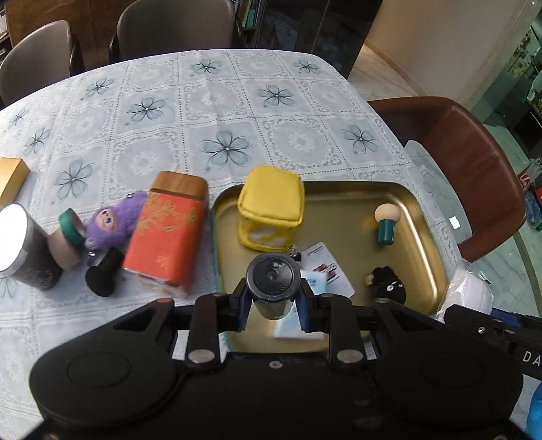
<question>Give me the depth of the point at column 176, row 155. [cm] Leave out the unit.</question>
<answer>34.3</answer>
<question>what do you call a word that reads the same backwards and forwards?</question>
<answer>a palindrome</answer>
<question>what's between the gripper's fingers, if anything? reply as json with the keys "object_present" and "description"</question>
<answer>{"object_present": true, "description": "small cylinder with a dark round top and a paler lower part"}</answer>
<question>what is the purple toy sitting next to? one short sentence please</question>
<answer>the purple toy is right next to a red tin on the table.</answer>
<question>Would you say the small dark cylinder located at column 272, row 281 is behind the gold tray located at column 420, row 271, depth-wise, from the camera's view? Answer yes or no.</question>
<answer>No.</answer>
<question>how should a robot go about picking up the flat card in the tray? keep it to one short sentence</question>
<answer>slide a fingertip under one edge of the card and pinch it gently so it doesn't bend.</answer>
